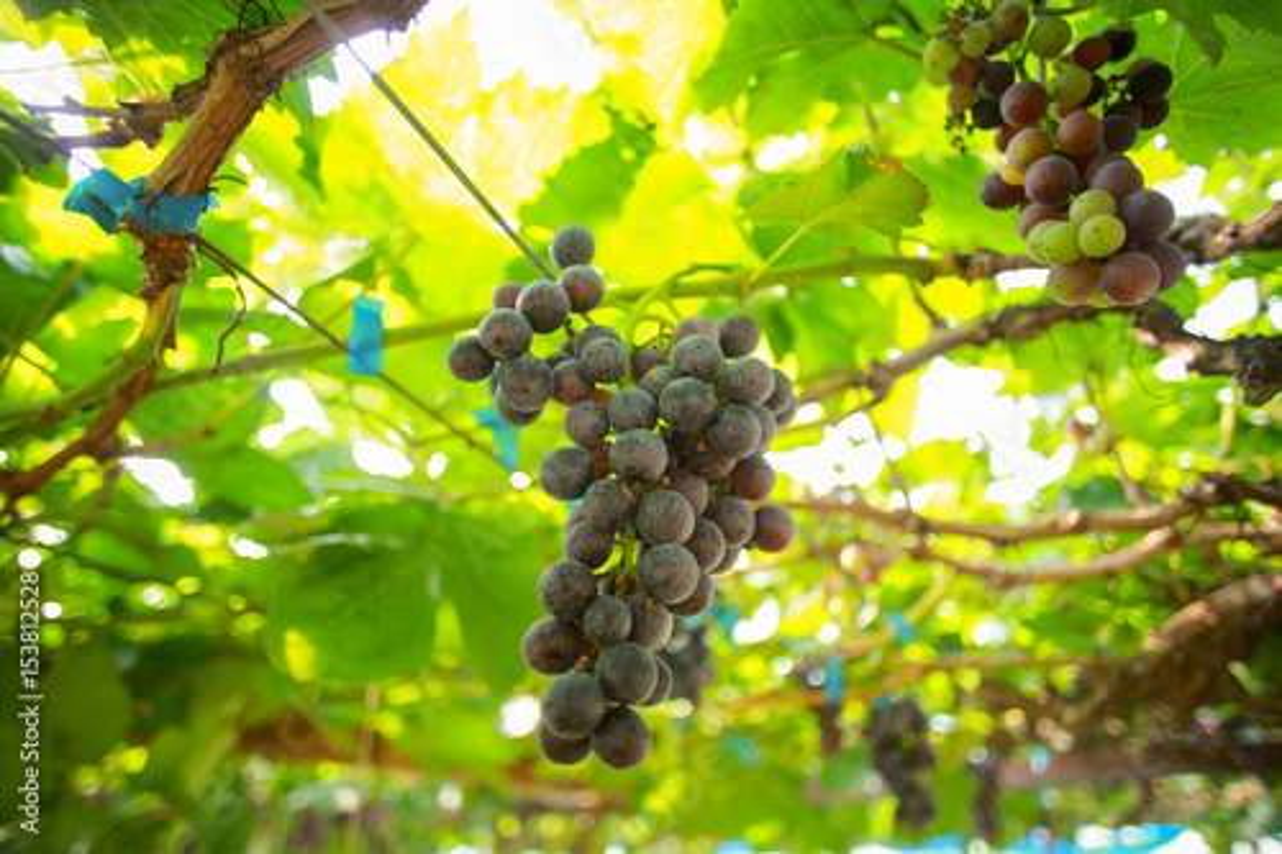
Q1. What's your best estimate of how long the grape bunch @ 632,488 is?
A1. 18.6 cm

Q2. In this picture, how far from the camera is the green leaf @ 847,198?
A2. 36.5 cm

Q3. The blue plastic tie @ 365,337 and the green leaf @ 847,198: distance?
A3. 20.8 cm

